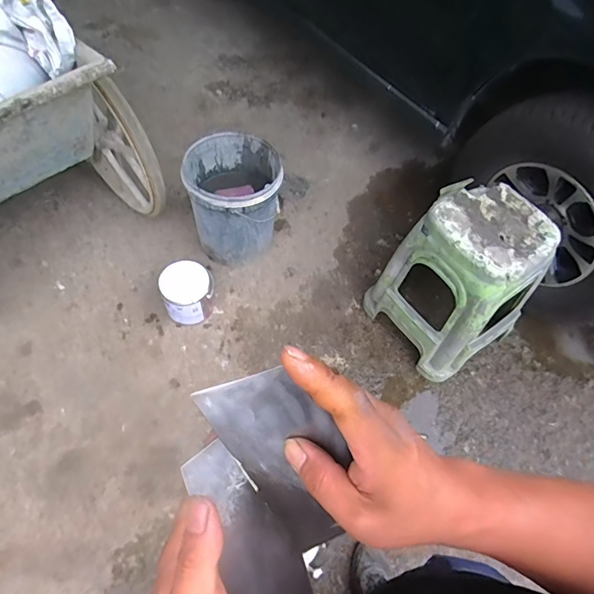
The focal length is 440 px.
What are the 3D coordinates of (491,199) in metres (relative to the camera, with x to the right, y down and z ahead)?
(0.550, -0.276, 1.250)

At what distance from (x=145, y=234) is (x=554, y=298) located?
4.885 ft

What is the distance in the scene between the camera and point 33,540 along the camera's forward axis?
1.186 m

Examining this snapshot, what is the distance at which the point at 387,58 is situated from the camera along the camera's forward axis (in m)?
1.562

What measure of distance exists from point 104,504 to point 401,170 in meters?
1.753

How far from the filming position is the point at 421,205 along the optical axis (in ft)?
6.316

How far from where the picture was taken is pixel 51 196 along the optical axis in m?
1.749

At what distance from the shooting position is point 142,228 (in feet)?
5.595

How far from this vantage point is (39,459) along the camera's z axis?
128.3cm

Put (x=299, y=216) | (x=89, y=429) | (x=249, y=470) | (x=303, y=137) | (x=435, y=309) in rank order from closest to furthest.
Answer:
1. (x=249, y=470)
2. (x=89, y=429)
3. (x=435, y=309)
4. (x=299, y=216)
5. (x=303, y=137)

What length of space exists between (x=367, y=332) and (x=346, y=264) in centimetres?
31.0

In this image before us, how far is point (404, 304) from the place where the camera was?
1.422m

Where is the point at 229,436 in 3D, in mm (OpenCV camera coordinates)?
(-43, 88, 279)

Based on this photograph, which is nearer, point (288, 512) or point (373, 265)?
point (288, 512)

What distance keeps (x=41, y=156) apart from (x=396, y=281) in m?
1.087

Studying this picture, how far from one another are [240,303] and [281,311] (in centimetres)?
15.0

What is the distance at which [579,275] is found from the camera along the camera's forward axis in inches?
54.61

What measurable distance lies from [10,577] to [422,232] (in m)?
1.425

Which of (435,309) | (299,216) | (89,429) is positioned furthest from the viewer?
(299,216)

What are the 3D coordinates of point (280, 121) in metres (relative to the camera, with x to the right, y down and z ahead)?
(-0.080, -0.872, 2.198)

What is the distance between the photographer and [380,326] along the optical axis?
5.170 ft

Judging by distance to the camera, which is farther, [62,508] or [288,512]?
[62,508]

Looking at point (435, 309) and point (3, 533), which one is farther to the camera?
point (435, 309)
